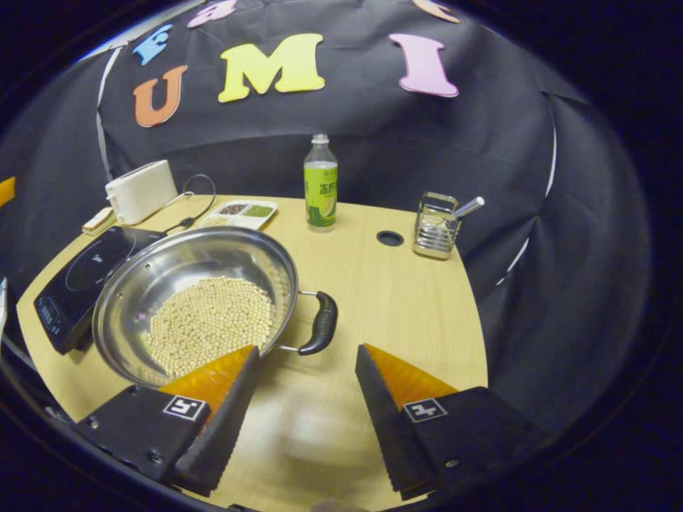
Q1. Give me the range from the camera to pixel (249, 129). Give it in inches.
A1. 21.7

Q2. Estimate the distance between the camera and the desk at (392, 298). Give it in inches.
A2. 12.5

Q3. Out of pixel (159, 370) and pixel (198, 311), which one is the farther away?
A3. pixel (198, 311)

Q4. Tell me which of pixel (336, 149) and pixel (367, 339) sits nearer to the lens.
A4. pixel (367, 339)

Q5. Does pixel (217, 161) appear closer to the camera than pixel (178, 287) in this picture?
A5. no

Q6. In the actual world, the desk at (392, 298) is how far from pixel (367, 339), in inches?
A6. 3.3

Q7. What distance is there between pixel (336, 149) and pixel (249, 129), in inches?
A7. 10.9

